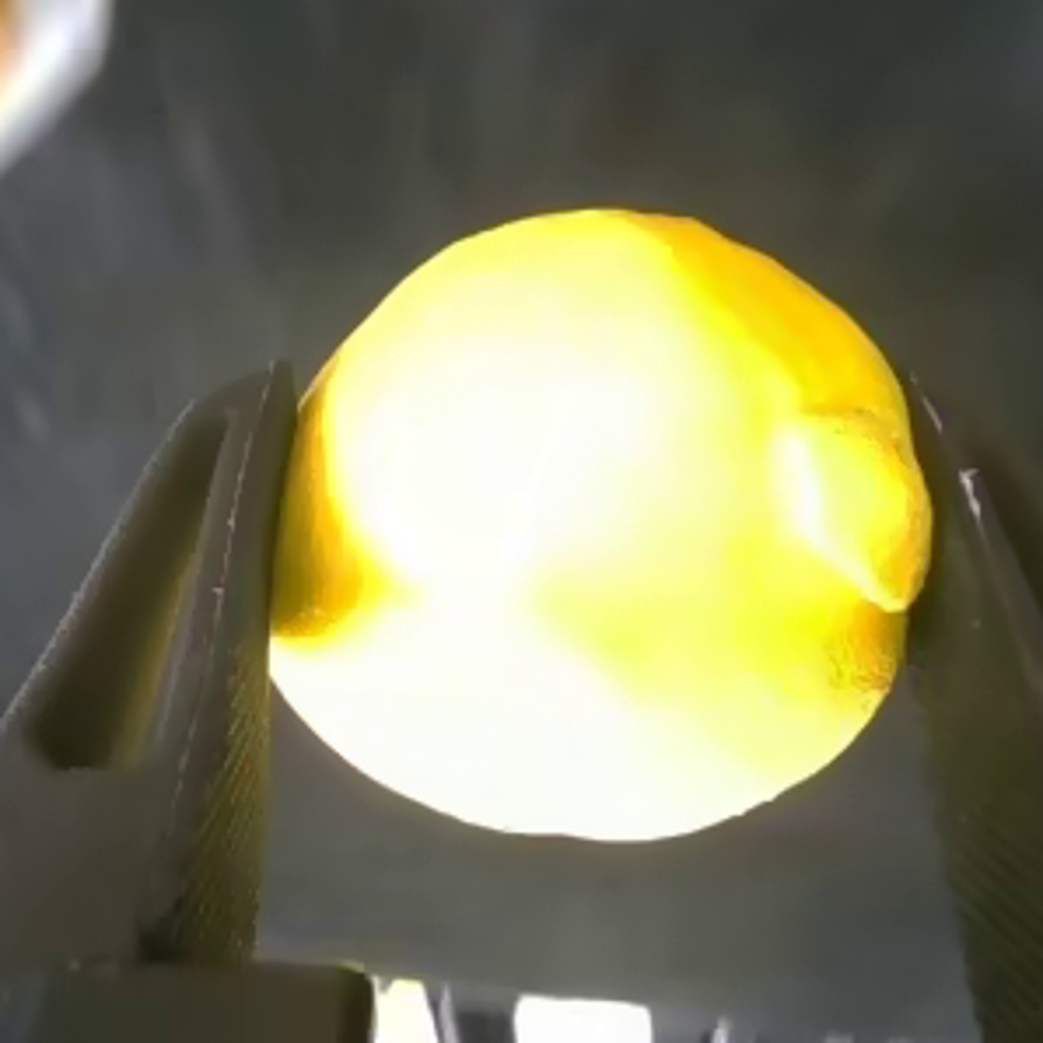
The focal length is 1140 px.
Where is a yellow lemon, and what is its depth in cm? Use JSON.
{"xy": [610, 512], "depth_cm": 10.1}
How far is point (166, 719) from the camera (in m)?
0.086
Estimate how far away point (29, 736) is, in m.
0.085
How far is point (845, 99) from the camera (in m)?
0.162
